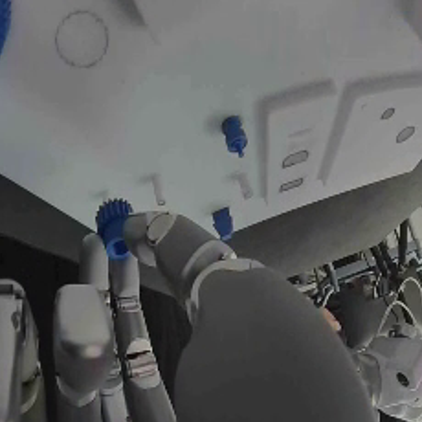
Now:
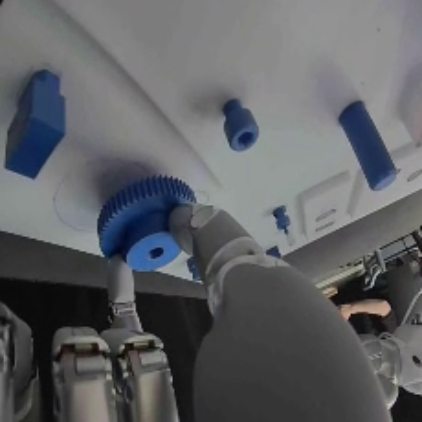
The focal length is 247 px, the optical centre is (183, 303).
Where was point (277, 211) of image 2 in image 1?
[230, 122]
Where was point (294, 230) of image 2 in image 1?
[252, 175]
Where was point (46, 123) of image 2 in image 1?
moved
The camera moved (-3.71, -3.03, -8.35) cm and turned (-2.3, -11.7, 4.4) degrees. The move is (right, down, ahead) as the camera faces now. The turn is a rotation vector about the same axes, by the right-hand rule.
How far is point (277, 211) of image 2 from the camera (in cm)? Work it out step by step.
In image 1: (230, 122)
Lens distortion: too large to triangulate
Estimated depth ~ 20.6 cm
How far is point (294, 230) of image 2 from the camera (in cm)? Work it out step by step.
In image 1: (252, 175)
Lens distortion: too large to triangulate
Estimated depth ~ 26.2 cm
